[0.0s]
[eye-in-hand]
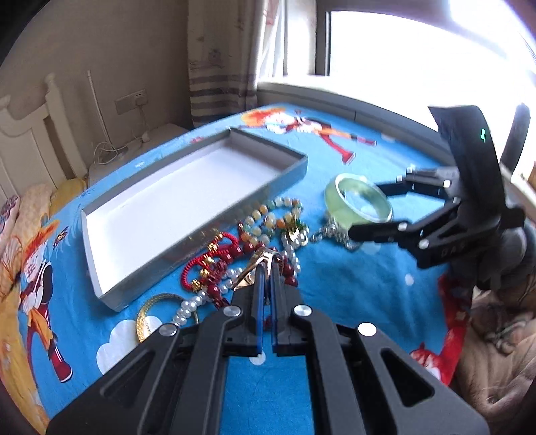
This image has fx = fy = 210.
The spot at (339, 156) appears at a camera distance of 12.9 inches.
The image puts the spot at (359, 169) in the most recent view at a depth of 12.0 inches.
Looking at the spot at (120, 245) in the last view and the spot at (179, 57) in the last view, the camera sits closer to the spot at (120, 245) in the last view.
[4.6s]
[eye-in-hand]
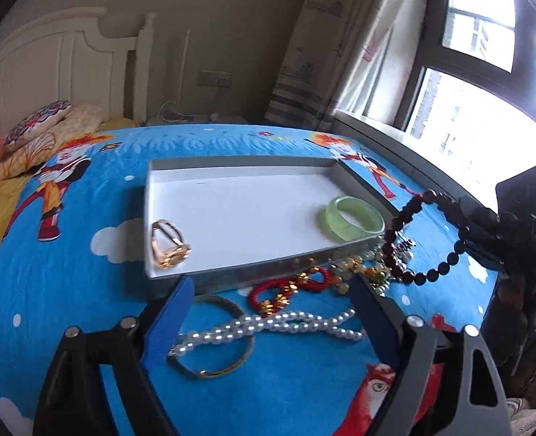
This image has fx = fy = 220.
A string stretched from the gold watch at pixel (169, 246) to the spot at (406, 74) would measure 46.3 inches.
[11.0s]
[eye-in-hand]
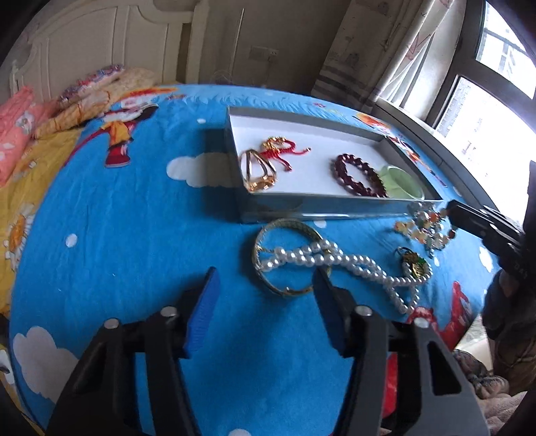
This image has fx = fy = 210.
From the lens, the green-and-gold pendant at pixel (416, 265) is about 6.2 inches away.
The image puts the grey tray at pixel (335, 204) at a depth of 6.5 inches.
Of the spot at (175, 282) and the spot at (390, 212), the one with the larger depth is the spot at (390, 212).
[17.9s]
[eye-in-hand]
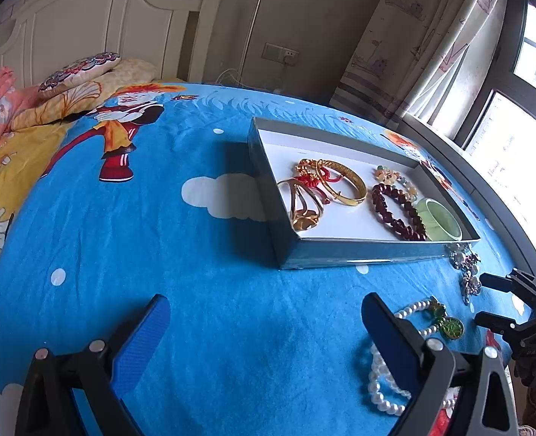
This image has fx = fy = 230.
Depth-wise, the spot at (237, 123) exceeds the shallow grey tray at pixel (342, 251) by 5.7 inches.
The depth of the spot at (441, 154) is 21.7 inches.
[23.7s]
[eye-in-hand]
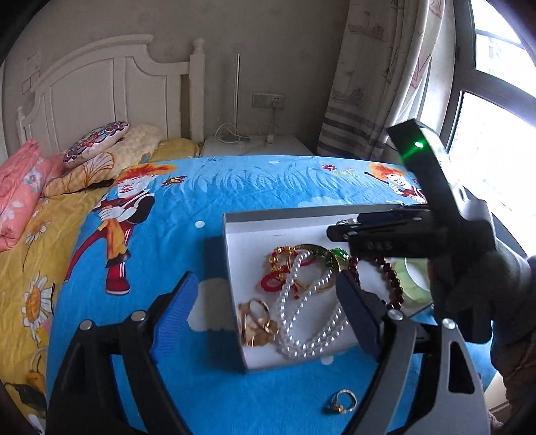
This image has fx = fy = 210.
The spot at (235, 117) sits 38.1 inches from the camera.
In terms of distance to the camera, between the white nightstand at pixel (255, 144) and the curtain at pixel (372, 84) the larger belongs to the white nightstand.
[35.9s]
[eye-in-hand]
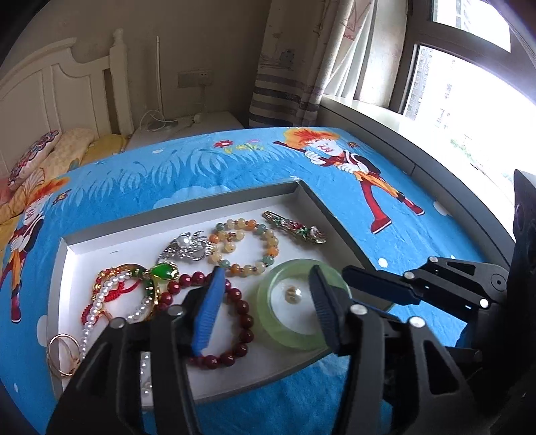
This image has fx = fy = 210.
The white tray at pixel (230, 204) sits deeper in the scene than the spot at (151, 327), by 6.2 inches.
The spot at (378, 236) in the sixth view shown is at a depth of 9.1 inches.
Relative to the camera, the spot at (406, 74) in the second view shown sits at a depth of 29.6 inches.
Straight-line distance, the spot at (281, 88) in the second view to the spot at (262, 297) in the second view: 38.1 inches.
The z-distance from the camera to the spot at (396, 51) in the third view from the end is 25.9 inches.
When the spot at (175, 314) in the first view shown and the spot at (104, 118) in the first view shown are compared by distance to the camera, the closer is the spot at (175, 314) in the first view shown.
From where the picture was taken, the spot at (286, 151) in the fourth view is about 10.1 inches away.
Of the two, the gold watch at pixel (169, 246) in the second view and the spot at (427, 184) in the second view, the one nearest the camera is the gold watch at pixel (169, 246) in the second view.
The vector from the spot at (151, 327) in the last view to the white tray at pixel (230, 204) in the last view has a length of 6.6 inches.
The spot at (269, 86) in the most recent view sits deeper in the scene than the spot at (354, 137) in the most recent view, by 9.2 inches.
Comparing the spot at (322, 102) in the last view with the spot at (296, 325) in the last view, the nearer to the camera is the spot at (296, 325) in the last view.
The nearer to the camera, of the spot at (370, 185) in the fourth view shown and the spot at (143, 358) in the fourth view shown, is the spot at (143, 358) in the fourth view shown.
